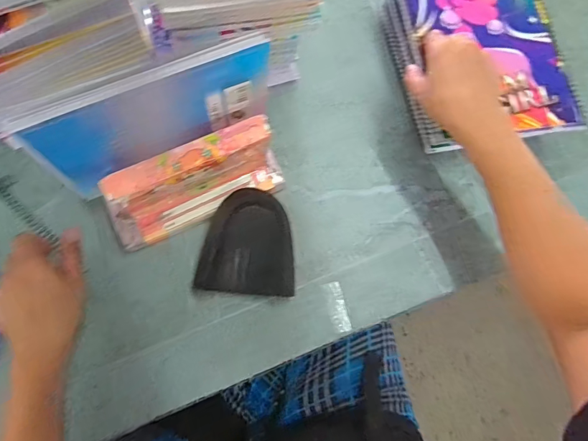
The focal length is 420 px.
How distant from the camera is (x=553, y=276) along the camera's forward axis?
38.1cm

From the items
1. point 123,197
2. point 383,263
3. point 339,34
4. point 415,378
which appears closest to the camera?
point 123,197

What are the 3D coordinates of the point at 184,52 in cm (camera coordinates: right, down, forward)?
(-10.7, -16.5, 39.3)

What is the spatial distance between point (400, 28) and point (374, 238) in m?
0.243

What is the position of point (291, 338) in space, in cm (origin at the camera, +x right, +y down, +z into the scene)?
(-0.4, 12.2, 43.8)

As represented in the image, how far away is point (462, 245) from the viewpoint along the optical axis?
18.88 inches

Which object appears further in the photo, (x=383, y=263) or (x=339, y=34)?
(x=339, y=34)

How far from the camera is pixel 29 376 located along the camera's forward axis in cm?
33.9

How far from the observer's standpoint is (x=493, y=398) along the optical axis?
1.352 meters

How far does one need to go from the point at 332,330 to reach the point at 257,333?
7.9cm

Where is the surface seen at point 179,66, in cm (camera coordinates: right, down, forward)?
(-9.6, -12.8, 33.3)

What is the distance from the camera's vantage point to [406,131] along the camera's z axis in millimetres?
505

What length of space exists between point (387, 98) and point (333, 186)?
0.431 feet

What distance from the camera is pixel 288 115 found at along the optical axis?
50.1 cm

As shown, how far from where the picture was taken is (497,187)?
392 millimetres

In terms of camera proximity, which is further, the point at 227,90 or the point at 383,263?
the point at 383,263

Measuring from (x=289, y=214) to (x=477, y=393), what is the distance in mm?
1179

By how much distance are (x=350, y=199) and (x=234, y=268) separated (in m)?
0.151

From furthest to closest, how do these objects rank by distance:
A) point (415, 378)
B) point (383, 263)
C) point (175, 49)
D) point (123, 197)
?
point (415, 378)
point (383, 263)
point (175, 49)
point (123, 197)

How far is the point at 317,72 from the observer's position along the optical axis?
0.511 m

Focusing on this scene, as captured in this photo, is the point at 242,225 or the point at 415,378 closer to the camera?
the point at 242,225

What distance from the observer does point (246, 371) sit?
1.401 ft

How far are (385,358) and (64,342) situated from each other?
1.330ft
